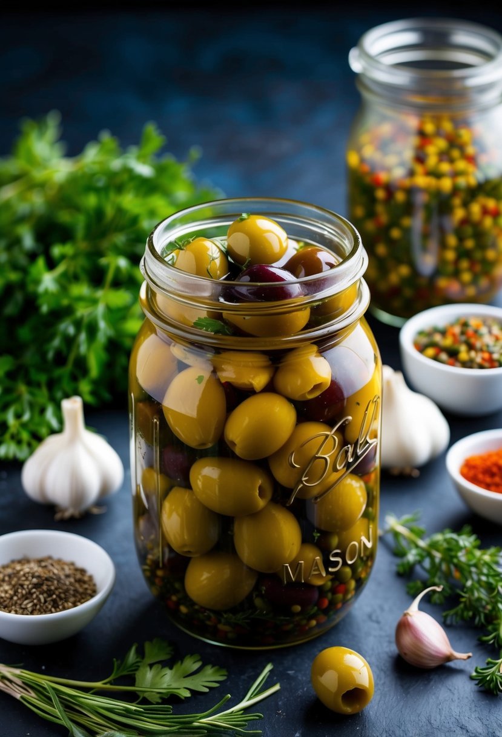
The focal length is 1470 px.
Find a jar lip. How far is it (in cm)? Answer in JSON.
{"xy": [235, 208], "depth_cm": 52.4}
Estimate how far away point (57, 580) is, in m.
0.52
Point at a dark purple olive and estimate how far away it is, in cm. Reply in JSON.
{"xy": [263, 285], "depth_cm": 45.7}
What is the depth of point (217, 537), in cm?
48.2
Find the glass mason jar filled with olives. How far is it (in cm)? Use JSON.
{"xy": [255, 419], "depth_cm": 46.2}
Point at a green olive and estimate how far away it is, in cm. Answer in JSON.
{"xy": [270, 323], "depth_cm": 46.2}
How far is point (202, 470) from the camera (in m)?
0.47
